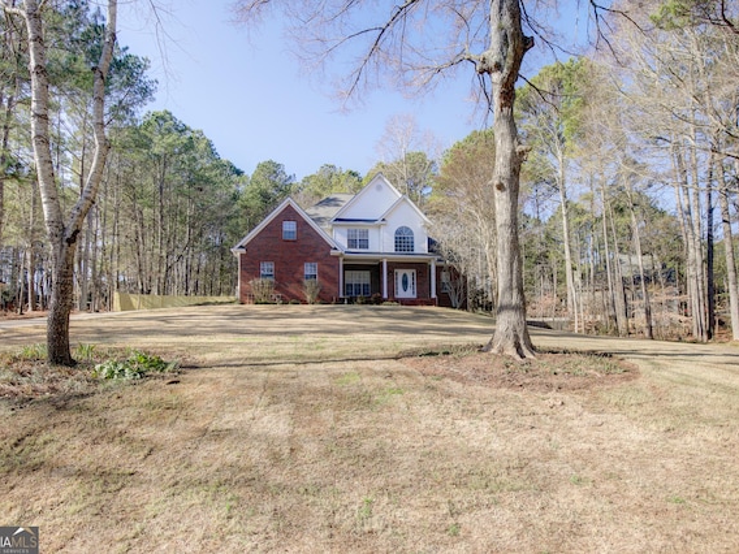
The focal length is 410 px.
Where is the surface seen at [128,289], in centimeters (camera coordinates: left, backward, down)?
(2422, -4134, 123)

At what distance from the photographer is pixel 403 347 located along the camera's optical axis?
753cm

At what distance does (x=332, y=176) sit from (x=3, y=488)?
46213 millimetres

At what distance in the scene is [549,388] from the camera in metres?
4.96

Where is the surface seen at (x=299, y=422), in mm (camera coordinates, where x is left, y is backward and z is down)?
(673, -3974, 1401)

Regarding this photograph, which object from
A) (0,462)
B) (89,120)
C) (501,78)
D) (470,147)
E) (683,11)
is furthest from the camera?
(470,147)

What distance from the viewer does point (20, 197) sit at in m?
22.3

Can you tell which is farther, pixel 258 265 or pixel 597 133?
pixel 258 265

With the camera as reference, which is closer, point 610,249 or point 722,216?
point 722,216

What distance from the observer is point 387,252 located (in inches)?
937

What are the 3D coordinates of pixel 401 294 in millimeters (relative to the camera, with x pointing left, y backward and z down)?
(-1903, -24504, 1041)

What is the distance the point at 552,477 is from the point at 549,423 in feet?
3.20

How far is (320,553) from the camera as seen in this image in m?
2.39

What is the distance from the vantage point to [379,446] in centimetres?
356

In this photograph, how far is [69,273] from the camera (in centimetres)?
543

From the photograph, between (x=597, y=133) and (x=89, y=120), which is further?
(x=89, y=120)

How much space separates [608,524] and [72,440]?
13.8 ft

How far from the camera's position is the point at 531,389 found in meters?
4.91

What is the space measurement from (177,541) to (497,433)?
8.90 ft

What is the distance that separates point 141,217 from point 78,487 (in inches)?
1290

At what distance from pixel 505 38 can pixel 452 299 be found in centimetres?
1959

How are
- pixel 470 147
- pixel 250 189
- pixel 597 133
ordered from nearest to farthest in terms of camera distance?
1. pixel 597 133
2. pixel 470 147
3. pixel 250 189

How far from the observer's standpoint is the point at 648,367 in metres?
6.00
